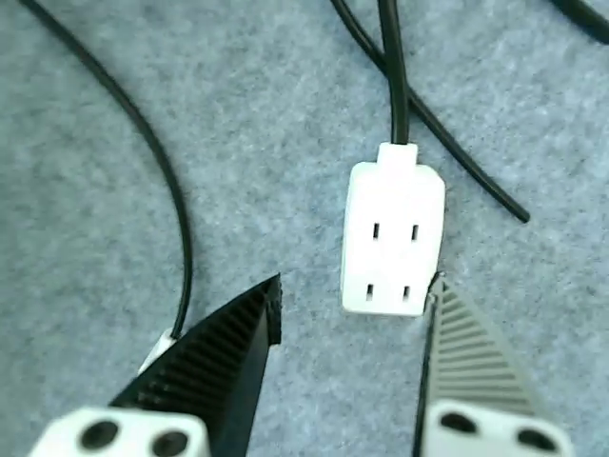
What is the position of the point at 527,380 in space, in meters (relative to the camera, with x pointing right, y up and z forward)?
(0.045, -0.030, 0.086)

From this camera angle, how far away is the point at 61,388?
0.193 metres

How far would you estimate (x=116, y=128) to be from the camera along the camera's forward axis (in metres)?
0.143

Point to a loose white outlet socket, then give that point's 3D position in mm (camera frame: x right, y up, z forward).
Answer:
[392,239], at (26, -3, 128)

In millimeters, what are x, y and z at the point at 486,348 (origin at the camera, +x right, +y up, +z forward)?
(40, -26, 96)

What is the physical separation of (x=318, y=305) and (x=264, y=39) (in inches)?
3.86

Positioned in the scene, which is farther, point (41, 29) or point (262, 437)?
point (262, 437)

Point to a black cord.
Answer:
[160, 160]

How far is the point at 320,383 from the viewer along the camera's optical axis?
187mm

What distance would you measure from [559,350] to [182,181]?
0.163 meters

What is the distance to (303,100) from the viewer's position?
5.39 inches

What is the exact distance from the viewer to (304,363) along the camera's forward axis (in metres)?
0.183

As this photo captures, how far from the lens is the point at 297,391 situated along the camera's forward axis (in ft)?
0.623

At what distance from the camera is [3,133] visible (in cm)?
14.5

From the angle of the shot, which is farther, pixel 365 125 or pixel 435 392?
pixel 365 125

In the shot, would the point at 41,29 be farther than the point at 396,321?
No

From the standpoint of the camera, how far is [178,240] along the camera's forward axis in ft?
0.526

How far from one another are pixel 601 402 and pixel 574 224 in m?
0.090

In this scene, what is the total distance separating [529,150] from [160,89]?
0.121 m
